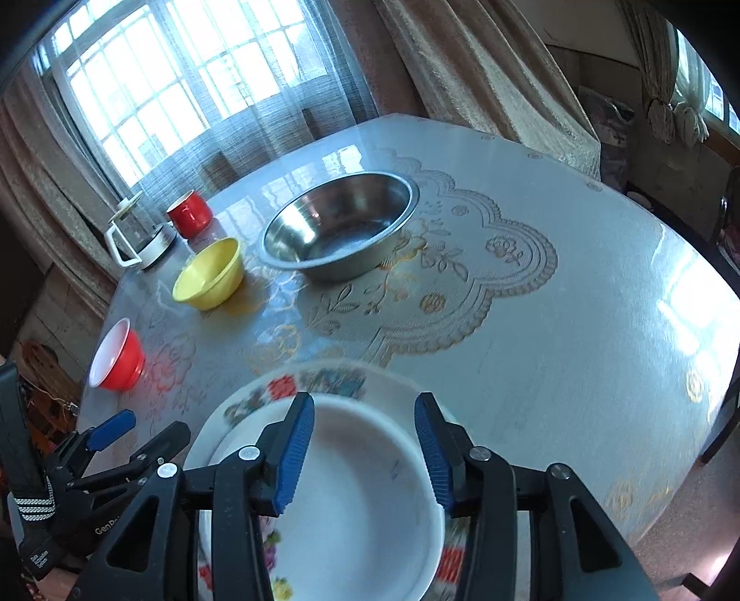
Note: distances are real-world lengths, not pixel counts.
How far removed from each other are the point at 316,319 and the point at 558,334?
0.205m

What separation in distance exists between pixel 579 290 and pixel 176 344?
0.446m

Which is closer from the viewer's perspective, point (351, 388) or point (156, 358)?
point (351, 388)

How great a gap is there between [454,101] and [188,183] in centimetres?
96.4

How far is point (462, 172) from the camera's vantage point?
1.144 feet

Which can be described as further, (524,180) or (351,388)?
(524,180)

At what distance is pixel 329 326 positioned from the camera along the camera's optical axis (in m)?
0.248

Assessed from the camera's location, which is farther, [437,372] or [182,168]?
[182,168]

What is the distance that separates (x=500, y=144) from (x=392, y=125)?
0.327 metres

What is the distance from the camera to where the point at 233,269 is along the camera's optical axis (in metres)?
0.306

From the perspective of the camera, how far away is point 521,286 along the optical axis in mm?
211

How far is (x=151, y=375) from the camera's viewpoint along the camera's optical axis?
29.2 cm

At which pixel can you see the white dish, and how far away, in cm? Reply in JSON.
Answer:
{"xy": [361, 486], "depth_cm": 14.4}

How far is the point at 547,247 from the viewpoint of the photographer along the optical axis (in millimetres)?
226

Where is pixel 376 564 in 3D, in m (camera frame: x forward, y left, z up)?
(0.111, -0.007, -0.130)

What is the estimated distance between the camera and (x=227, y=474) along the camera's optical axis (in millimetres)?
65

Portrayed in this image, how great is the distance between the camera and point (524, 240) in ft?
0.789

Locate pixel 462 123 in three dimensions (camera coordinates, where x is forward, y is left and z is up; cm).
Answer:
(70.6, -31.5, 63.8)
